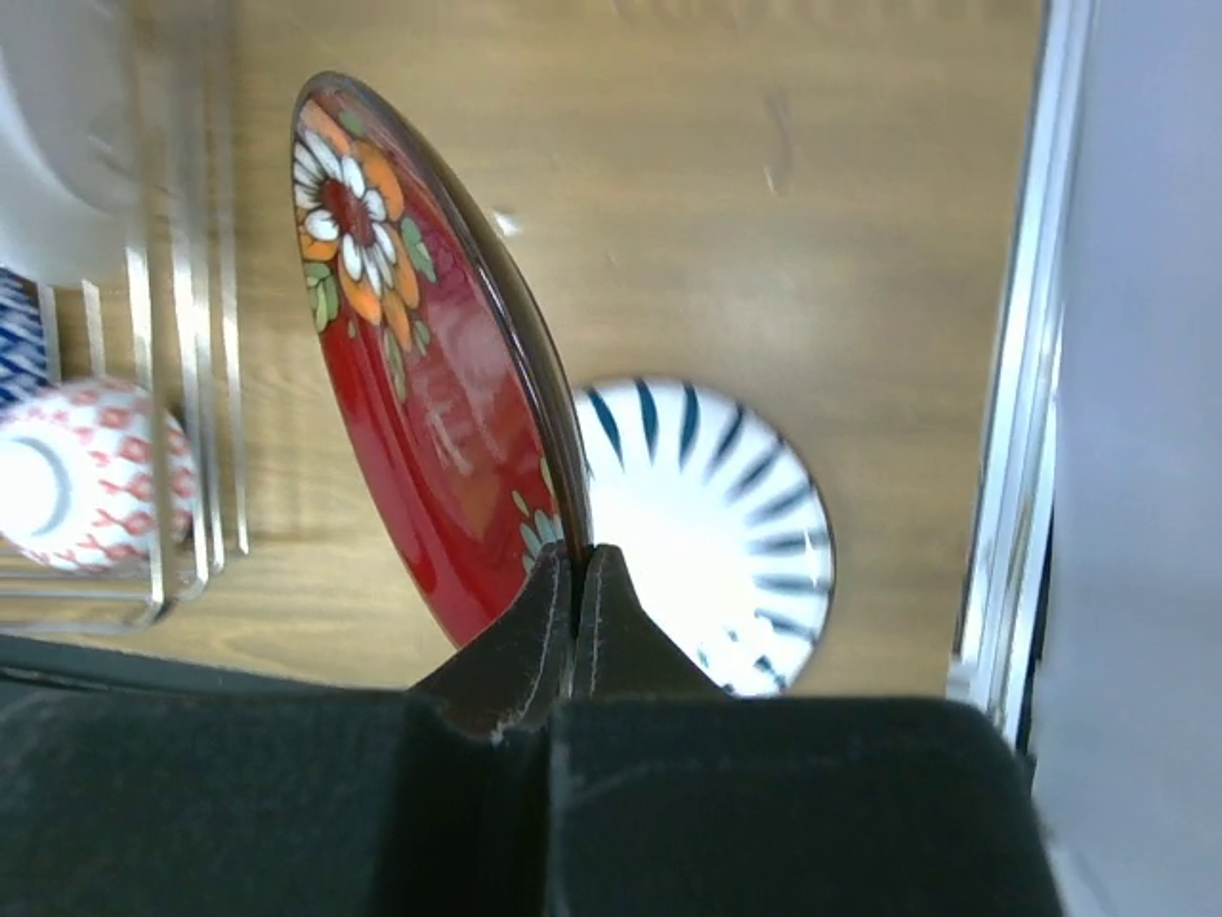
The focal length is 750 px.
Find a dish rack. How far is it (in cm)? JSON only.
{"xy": [159, 325], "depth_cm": 45.5}
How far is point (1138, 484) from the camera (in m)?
0.34
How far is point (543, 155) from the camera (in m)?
0.42
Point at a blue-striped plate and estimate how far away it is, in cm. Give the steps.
Location: (707, 497)
Opposite edges: (613, 383), (810, 655)
Span in the image = sqrt((810 - 613)^2 + (655 - 383)^2) = 336 px
True span: about 18.3 cm
Distance = focal length * true span / span in the image = 750 * 18.3 / 336 = 40.8 cm
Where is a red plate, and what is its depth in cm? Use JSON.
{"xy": [440, 352], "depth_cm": 19.7}
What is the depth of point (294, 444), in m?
0.45
